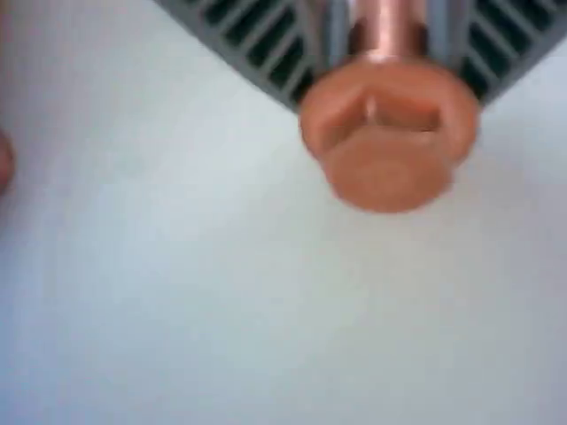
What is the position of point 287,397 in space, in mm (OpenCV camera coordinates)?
(6, 81, 171)

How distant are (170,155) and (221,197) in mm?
20

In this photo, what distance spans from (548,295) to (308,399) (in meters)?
0.111

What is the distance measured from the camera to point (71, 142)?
11.2 centimetres

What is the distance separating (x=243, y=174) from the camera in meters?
0.123

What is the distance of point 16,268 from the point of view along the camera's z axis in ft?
0.414

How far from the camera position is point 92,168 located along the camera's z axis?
0.381ft

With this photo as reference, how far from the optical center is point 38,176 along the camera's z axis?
0.115 metres

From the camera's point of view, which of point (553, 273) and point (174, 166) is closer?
point (174, 166)

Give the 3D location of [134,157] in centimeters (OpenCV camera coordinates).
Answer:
(-4.0, -1.4, 11.6)

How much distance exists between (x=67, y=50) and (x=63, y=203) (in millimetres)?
43

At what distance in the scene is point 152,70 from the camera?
107mm

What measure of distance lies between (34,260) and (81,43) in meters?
0.068

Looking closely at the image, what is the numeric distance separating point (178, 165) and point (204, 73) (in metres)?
0.027

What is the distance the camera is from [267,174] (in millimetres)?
125

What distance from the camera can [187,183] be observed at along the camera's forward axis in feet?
0.401

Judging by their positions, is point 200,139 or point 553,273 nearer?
point 200,139

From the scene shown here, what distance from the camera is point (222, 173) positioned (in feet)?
0.401

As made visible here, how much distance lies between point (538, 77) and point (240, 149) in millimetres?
95

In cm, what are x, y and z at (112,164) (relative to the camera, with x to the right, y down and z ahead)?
(-4.6, -1.2, 11.6)
